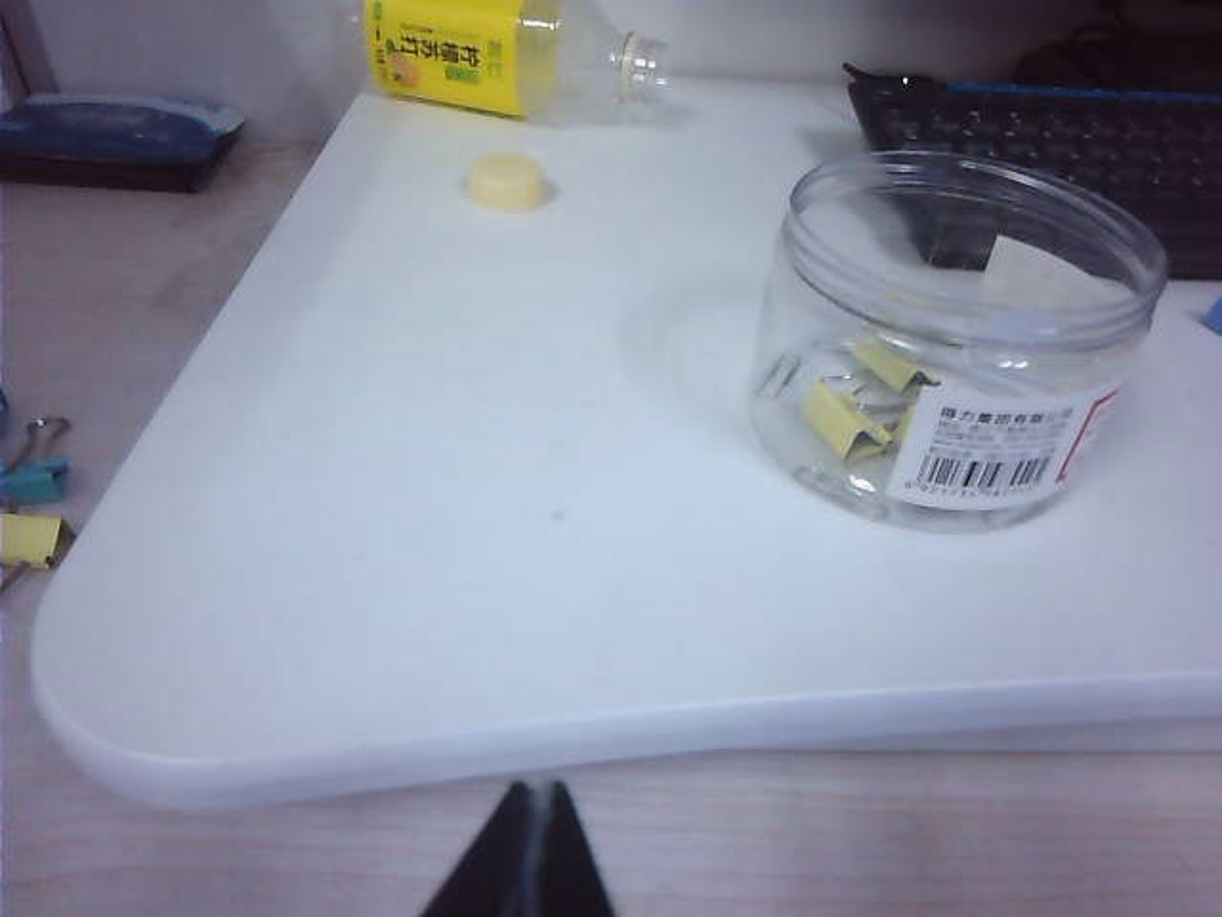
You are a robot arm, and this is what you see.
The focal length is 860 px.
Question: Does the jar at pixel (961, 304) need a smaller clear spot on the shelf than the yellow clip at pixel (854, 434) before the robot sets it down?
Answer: no

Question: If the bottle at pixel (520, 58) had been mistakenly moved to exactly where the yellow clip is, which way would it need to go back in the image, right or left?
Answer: left

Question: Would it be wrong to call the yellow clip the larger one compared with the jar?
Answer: yes

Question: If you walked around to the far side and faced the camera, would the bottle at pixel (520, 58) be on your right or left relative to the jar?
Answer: right

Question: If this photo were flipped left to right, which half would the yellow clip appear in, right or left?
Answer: left

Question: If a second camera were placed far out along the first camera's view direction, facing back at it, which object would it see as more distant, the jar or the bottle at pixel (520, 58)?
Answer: the jar

